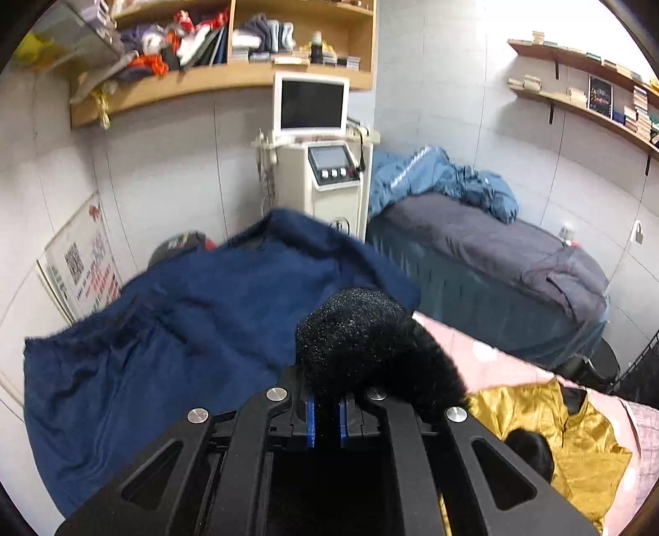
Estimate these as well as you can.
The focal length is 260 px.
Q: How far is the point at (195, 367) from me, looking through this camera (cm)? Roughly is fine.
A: 21
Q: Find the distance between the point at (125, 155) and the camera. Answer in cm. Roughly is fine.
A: 81
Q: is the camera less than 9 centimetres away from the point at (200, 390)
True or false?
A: false
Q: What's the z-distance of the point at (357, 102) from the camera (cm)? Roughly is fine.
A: 197
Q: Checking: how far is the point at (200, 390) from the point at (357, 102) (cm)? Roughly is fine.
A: 242
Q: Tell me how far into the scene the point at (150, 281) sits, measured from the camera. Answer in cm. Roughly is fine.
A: 25
